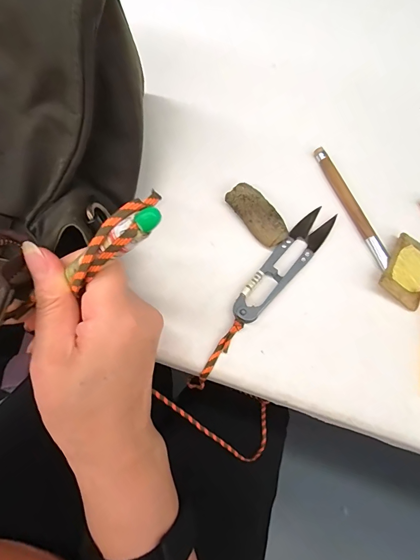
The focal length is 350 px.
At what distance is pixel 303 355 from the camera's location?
230 millimetres

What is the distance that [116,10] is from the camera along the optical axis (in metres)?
0.21

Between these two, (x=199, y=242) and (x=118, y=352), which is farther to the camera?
(x=199, y=242)

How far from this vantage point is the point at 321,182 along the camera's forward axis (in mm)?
266

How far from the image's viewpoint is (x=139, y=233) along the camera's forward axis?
0.15 metres

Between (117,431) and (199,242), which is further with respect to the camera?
(199,242)

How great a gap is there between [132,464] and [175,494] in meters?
0.04

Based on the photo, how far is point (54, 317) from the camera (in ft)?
0.58

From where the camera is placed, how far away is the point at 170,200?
0.860 ft

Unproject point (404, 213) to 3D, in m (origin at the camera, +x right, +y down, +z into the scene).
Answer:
(0.143, -0.049, 0.260)

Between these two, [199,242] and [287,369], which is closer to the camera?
[287,369]

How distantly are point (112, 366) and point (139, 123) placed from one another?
6.24 inches

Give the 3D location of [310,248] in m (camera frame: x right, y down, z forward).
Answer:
(0.071, -0.022, 0.249)

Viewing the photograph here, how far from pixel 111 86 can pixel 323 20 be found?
0.854ft

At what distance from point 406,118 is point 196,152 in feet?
0.57

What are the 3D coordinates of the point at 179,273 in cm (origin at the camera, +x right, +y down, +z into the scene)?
(-2.1, -0.4, 24.5)

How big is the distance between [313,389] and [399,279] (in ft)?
0.30

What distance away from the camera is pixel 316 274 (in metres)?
0.24

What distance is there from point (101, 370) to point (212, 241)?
0.406 feet

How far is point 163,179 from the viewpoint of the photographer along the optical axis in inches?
10.52

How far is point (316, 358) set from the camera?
0.23 meters

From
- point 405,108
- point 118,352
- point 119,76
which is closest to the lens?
point 118,352

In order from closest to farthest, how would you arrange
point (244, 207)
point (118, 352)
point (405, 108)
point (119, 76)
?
point (118, 352)
point (119, 76)
point (244, 207)
point (405, 108)
